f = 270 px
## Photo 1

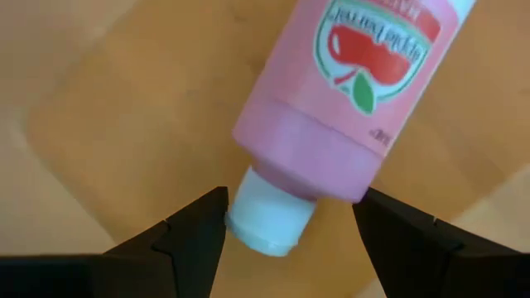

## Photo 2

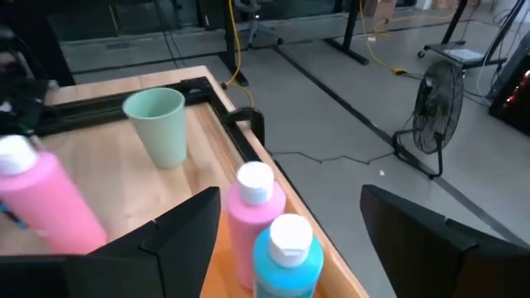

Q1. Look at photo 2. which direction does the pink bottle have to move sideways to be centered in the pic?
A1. Right

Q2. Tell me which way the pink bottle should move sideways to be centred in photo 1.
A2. Left

